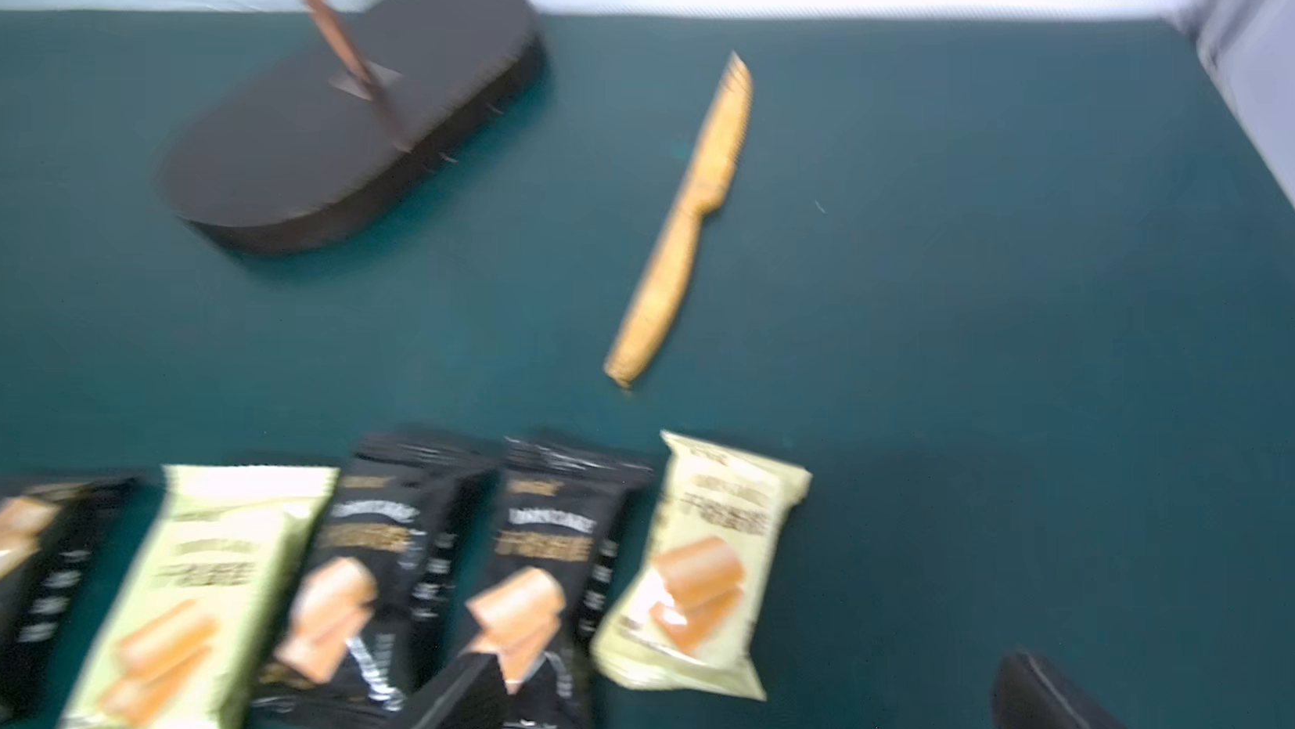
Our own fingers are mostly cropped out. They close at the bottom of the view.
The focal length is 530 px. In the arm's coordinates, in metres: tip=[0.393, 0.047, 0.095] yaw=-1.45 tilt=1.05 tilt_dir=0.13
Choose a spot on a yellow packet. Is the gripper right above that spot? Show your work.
Yellow packet: at (150, 723)
Spot straight below the gripper: (729, 728)
Gap right in the image: about -0.177 m
Gap up in the image: about -0.002 m
Image right, in the arm's axes = (cos(yaw), sin(yaw)) = (cos(-1.45), sin(-1.45)) = (0.121, -0.993)
Image up, in the arm's axes = (-sin(yaw), cos(yaw)) = (0.993, 0.121)
Move = gap right * image right + gap up * image up = -0.177 * (0.121, -0.993) + (-0.002) * (0.993, 0.121) = (-0.023, 0.176) m
Goal = tip + move = (0.393, 0.047) + (-0.023, 0.176) = (0.370, 0.223) m
Distance to move = sqrt((-0.023)^2 + 0.176^2) = 0.177 m
Lined up (within 0.02 m)? 0.177 >= 0.02, so no
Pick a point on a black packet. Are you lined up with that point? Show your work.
Black packet: at (353, 655)
Spot straight below the gripper: (729, 728)
Gap right in the image: about -0.116 m
Gap up in the image: about 0.016 m
Image right, in the arm's axes = (cos(yaw), sin(yaw)) = (cos(-1.45), sin(-1.45)) = (0.121, -0.993)
Image up, in the arm's axes = (-sin(yaw), cos(yaw)) = (0.993, 0.121)
Move = gap right * image right + gap up * image up = -0.116 * (0.121, -0.993) + 0.016 * (0.993, 0.121) = (0.002, 0.117) m
Goal = tip + move = (0.393, 0.047) + (0.002, 0.117) = (0.395, 0.164) m
Distance to move = sqrt(0.002^2 + 0.117^2) = 0.117 m
Lined up (within 0.02 m)? 0.117 >= 0.02, so no
